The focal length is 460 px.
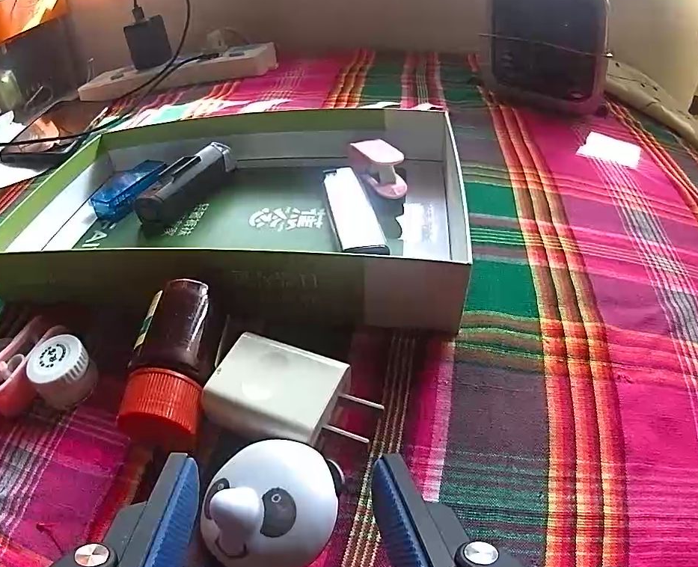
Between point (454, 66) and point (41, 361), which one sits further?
point (454, 66)

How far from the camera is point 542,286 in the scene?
0.200 meters

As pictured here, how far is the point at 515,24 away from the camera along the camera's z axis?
34.1 cm

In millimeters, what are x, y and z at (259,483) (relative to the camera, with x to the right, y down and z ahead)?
(-22, 51, 108)

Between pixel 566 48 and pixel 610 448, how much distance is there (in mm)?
339

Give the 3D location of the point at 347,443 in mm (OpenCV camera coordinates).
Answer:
(0, 52, 146)

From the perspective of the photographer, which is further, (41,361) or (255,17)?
(255,17)

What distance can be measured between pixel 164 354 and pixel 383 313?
8.2 centimetres

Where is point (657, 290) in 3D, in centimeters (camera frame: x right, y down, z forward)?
(15.9, -0.3, 19.8)

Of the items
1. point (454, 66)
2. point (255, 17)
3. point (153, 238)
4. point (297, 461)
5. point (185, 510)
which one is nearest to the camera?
point (185, 510)

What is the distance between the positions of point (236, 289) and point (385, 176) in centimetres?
11.3

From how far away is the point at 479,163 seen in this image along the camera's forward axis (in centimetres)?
29.1

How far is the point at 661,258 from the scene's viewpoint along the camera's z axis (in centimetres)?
21.8

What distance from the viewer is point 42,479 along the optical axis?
0.432 ft

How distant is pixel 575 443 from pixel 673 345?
0.265ft

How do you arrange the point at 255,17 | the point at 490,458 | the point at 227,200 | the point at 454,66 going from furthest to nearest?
the point at 255,17 > the point at 454,66 > the point at 227,200 > the point at 490,458

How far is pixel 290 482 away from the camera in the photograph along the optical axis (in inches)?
4.22

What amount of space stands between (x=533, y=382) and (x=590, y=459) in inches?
1.45

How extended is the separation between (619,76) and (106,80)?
63.2cm

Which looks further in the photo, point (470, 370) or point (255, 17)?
point (255, 17)

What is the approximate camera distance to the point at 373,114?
0.889 ft

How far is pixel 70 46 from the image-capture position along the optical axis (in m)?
0.600

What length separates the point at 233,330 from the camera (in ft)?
0.607
